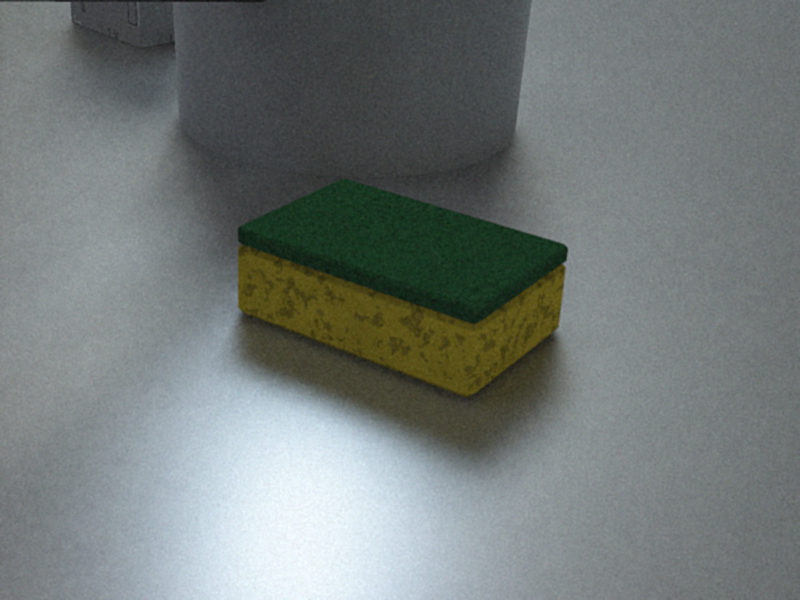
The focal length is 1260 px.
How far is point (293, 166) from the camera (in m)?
0.549
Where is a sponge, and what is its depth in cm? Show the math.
Location: (402, 283)
Edge pixels: (238, 238), (553, 331)
Size in pixels = √((553 - 238)² + (331 - 238)²) = 328 px
True size ≈ 10.9 cm
Distance from the camera = focal length × true size / size in pixels = 1260 × 10.9 / 328 = 41.9 cm
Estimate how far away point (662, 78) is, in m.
0.711
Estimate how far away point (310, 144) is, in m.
0.543
